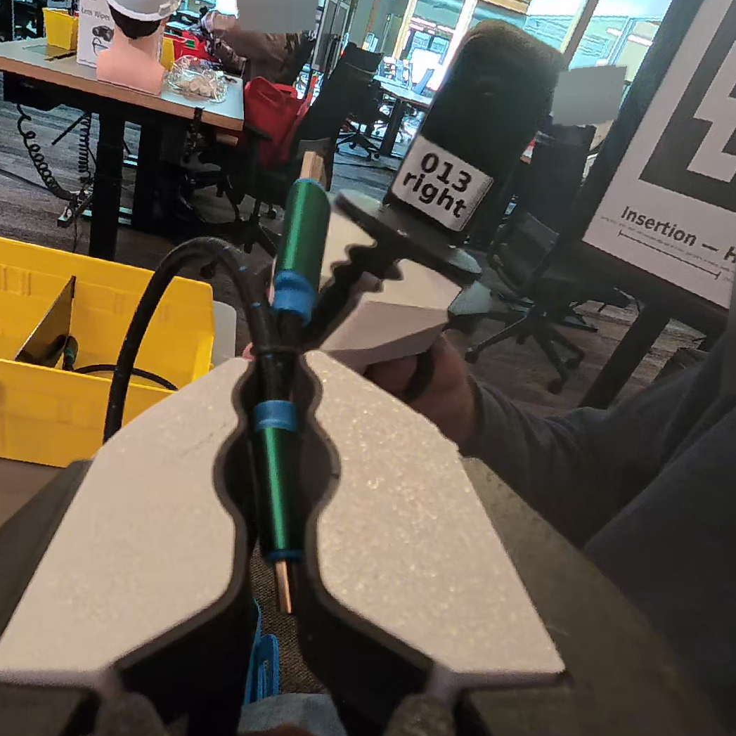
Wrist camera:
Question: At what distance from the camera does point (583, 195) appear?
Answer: 62.9 centimetres

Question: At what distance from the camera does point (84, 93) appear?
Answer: 155.1 centimetres

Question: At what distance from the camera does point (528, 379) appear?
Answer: 272.7 centimetres

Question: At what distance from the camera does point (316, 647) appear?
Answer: 6.9 centimetres

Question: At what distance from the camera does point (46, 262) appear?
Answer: 52.4 centimetres

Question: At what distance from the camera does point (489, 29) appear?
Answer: 23.6 centimetres

